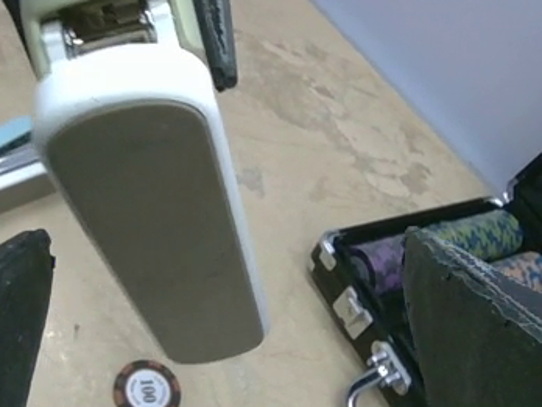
In the comparison between pixel (510,197) and pixel (365,314), the closer to the camera is pixel (365,314).
In camera coordinates, pixel (190,368) has a depth of 417 millimeters.
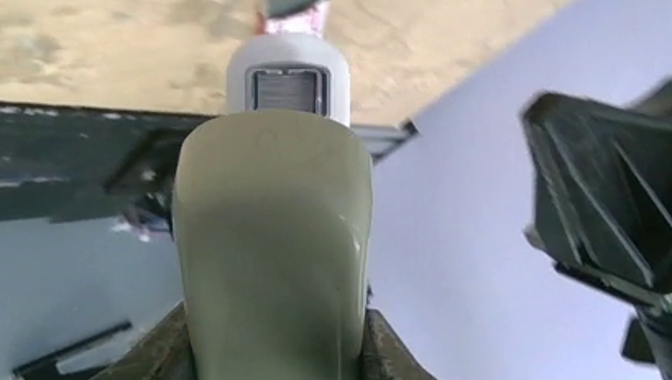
In camera coordinates, pixel (426,318) has a depth of 801 millimeters.
